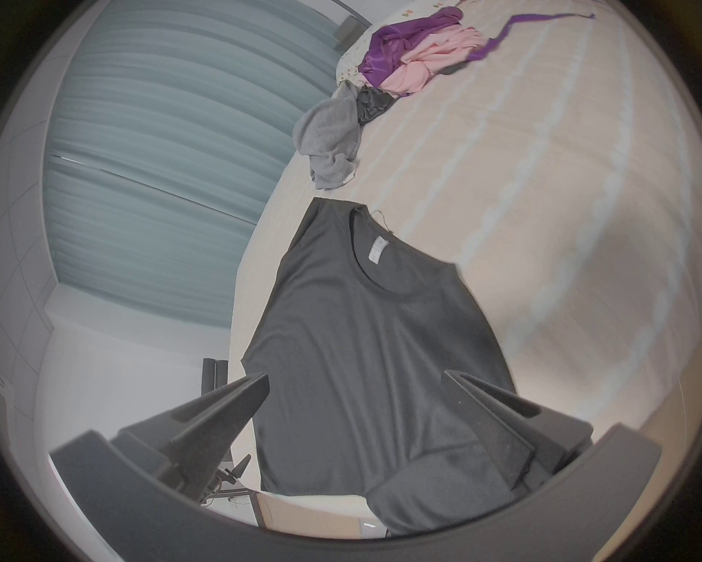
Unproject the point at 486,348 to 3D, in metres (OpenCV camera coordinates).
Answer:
(0.100, 0.049, 0.118)

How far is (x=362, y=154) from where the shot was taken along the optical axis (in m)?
0.340

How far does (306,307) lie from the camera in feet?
1.078

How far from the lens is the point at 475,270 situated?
14.3 cm

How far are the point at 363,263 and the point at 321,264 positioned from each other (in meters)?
0.102

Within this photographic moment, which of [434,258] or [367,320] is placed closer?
[434,258]

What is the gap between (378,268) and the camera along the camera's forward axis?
8.86 inches

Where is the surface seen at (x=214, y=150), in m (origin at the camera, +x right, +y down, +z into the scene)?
(-0.994, -0.948, 1.031)

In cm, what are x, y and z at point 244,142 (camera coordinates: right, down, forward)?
(-77.4, -100.9, 108.1)

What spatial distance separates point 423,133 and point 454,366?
0.295 metres

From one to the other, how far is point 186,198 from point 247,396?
71.61 inches

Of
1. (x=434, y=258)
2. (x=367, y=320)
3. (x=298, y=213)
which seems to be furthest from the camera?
(x=298, y=213)

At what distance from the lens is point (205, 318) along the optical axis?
2.040 m

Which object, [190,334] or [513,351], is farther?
[190,334]

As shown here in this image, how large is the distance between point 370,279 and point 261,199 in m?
1.578

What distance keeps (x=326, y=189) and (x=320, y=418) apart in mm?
442

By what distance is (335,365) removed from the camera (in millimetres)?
237

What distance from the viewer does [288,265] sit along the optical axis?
0.401m

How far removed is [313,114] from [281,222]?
388 mm

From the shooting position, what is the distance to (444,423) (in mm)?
120

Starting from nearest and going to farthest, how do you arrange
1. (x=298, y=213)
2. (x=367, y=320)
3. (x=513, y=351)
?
1. (x=513, y=351)
2. (x=367, y=320)
3. (x=298, y=213)

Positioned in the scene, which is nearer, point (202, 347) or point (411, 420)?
point (411, 420)

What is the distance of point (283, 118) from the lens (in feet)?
3.513
